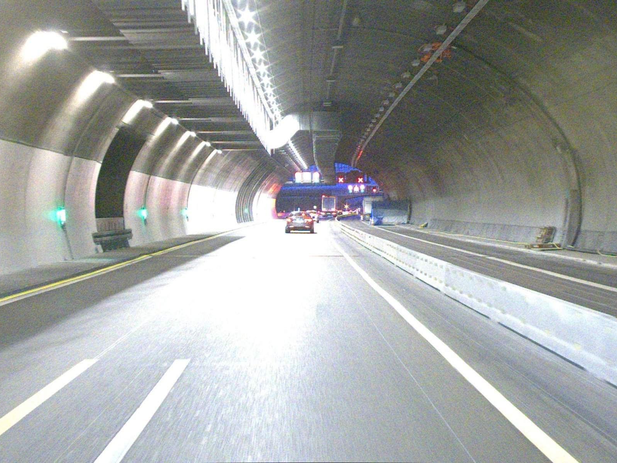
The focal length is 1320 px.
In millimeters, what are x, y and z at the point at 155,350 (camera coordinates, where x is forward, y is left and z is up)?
(14270, 1655, -1273)

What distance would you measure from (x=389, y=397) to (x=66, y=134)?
25.1 m

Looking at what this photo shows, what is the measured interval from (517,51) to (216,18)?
680 inches

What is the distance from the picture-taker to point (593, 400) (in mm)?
10591

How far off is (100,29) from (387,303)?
9.08m

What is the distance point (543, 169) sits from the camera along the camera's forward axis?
55826 mm

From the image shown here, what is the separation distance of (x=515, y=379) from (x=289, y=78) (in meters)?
52.3

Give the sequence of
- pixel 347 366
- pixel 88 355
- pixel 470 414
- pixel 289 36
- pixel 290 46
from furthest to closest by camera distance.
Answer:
pixel 290 46 → pixel 289 36 → pixel 88 355 → pixel 347 366 → pixel 470 414

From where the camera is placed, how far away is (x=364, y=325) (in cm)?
1731

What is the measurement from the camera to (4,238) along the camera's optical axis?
29.1 m

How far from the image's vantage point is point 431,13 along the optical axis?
43.1 m

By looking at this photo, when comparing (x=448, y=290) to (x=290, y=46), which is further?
(x=290, y=46)

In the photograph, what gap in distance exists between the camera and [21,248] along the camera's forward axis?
3050 cm

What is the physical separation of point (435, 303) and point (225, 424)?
1262cm

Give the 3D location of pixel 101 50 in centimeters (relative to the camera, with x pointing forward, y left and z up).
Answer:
(3159, 494, 430)

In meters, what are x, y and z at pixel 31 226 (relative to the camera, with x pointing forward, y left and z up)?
(31.94, 6.71, 0.12)

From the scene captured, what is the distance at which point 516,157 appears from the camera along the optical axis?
61.6m

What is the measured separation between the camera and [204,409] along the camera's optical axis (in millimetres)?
9891

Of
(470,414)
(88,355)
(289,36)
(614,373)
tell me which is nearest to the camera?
(470,414)

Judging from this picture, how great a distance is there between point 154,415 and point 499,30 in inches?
1328

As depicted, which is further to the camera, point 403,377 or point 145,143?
point 145,143

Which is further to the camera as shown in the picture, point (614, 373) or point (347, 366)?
point (347, 366)

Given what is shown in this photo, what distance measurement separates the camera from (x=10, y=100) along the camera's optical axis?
89.7 feet
